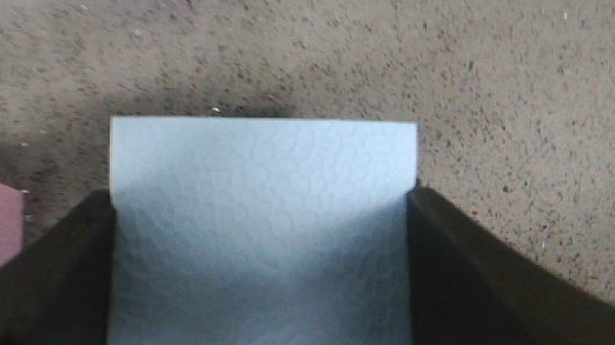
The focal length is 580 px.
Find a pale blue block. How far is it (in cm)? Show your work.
Location: (262, 252)
Edges: (114, 259), (405, 259)
Span in pixels = 405 - 114 = 291 px
Real span ~ 5.4 cm
Distance = focal length * real span / span in pixels = 580 * 5.4 / 291 = 10.8 cm
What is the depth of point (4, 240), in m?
0.216
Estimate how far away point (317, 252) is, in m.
0.109
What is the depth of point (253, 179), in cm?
11.0
